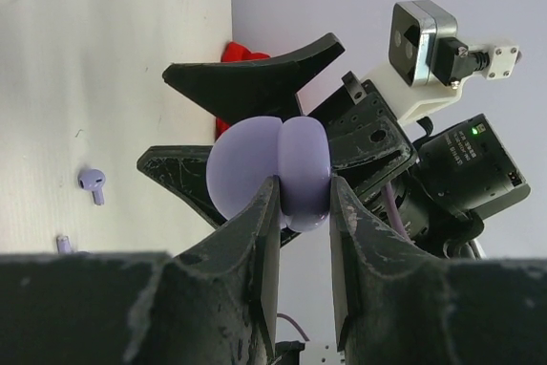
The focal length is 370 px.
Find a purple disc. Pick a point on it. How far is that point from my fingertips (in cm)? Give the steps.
Where the fingertips would meet: at (305, 183), depth ≈ 14.9 cm
Purple disc: at (304, 159), depth ≈ 14.0 cm
Ahead = object depth - fingertip depth = 14.0 - 14.9 = -0.9 cm
Right of the fingertips ≈ 0.0 cm
Down from the fingertips ≈ -1.0 cm
Straight-line distance = √(ahead² + right² + down²) = √((-0.9)² + 0.0² + (-1.0)²) = 1.3 cm
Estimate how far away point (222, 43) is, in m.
0.669
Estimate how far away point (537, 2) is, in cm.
78.5
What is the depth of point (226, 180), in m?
0.156
